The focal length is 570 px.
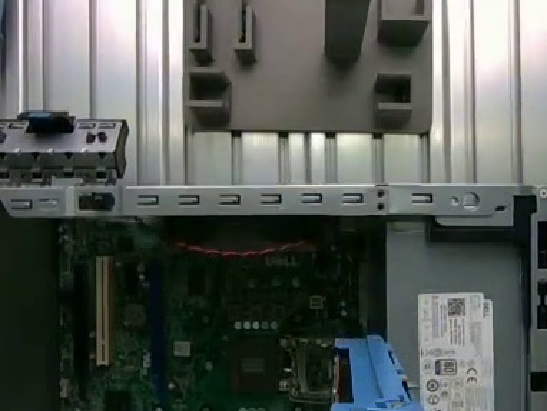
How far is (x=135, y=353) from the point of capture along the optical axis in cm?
46.7

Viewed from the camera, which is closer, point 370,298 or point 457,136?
point 370,298

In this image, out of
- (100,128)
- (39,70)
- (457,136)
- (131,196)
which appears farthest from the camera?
(39,70)

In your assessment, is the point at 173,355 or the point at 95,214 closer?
the point at 95,214

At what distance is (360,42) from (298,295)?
206 millimetres

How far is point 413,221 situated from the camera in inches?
12.33

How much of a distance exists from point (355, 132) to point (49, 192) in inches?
9.91

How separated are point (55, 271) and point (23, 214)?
161mm

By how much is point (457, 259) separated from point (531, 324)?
54 mm

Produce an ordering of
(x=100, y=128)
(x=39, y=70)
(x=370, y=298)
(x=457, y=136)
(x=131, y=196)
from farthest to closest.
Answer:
(x=39, y=70)
(x=457, y=136)
(x=370, y=298)
(x=100, y=128)
(x=131, y=196)

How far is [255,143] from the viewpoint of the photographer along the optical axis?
486mm

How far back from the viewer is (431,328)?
30.9 centimetres

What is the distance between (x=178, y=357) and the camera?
0.465 metres

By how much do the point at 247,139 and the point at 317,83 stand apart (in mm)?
75

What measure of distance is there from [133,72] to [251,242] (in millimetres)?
250

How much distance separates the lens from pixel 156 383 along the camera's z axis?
464mm

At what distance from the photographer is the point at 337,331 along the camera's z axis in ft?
1.480

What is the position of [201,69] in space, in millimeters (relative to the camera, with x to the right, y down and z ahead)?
(-54, -103, 450)

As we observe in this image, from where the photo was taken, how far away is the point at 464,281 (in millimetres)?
309

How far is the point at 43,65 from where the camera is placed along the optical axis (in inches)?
20.11

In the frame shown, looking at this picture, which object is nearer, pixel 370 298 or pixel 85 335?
pixel 370 298

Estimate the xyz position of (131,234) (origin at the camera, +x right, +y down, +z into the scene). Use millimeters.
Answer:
(-114, 24, 476)

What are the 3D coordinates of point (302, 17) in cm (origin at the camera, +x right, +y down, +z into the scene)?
(2.6, -15.6, 48.3)
